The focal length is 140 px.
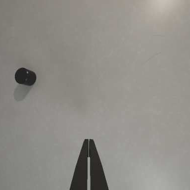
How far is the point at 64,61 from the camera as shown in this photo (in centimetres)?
24.7

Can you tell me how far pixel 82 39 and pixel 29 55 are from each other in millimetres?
114

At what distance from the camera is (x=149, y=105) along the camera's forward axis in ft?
0.679

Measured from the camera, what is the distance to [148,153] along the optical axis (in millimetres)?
201

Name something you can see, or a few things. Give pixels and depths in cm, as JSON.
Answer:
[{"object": "cylinder", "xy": [25, 76], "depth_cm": 23.4}]

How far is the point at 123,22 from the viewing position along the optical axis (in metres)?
0.229

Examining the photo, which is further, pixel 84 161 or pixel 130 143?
pixel 130 143

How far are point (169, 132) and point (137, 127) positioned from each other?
0.135 feet

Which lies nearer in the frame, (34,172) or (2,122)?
(34,172)

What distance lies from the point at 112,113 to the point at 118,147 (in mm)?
51

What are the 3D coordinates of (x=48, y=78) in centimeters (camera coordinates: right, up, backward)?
(-8.8, 3.1, -25.1)

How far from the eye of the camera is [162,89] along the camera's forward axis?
0.205 m

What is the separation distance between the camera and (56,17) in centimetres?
26.1

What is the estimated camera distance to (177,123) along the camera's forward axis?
0.197 metres

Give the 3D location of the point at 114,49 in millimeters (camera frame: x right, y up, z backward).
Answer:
(31, 75, -228)

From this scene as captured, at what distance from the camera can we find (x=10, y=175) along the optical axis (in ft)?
0.817

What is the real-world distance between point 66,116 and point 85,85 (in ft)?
0.208

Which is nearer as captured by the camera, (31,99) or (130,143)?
(130,143)
